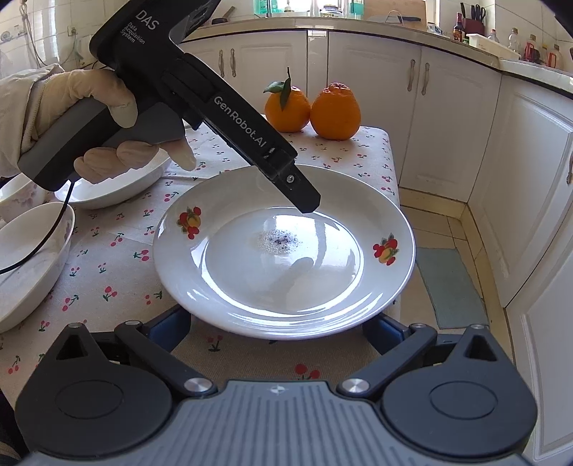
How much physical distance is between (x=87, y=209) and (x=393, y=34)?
42.89 inches

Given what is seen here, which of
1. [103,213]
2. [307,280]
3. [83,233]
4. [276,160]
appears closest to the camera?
[276,160]

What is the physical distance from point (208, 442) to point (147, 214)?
0.820 feet

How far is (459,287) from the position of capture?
82.1 cm

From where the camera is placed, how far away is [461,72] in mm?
697

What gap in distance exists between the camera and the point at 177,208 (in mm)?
176

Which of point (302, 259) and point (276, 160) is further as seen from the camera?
point (302, 259)

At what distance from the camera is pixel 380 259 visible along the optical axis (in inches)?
6.33

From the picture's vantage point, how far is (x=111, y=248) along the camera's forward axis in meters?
0.209

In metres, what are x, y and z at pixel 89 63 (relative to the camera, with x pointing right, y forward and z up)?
(-1.244, 1.115, 1.206)

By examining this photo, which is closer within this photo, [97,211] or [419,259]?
[97,211]

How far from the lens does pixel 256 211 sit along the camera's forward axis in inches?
8.20

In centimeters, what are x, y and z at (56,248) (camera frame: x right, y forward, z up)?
(-22.1, 19.9, -0.3)

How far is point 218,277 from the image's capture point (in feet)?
0.529

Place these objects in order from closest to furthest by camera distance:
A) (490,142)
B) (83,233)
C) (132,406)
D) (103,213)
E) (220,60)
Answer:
(132,406) < (83,233) < (103,213) < (490,142) < (220,60)

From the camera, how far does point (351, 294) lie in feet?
0.488

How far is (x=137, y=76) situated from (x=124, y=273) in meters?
0.145

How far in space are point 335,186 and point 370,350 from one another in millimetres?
127

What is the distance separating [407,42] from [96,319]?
1192mm

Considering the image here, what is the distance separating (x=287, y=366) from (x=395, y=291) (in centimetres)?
7.0

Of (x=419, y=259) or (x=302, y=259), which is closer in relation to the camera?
(x=302, y=259)

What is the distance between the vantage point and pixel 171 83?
0.107 metres

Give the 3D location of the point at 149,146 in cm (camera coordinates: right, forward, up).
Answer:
(-8.3, 14.9, 6.4)
